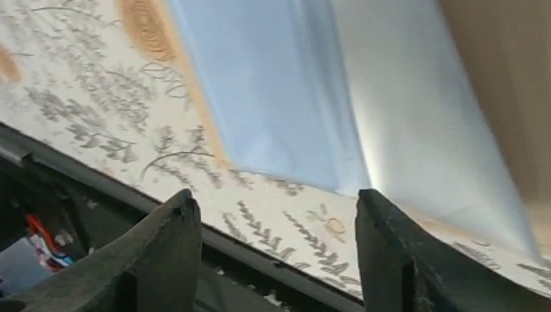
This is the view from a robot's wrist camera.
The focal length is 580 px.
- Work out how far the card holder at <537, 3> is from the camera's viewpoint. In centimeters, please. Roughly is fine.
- 13 cm from the camera.
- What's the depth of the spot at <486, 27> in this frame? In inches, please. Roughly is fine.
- Depth: 6 in.
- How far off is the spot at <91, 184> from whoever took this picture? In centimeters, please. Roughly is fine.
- 38 cm from the camera.
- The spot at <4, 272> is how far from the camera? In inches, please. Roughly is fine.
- It's roughly 27 in from the lens.
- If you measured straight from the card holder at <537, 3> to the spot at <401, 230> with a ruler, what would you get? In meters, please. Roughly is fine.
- That's roughly 0.07 m.
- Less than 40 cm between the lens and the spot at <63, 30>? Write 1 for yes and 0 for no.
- 1
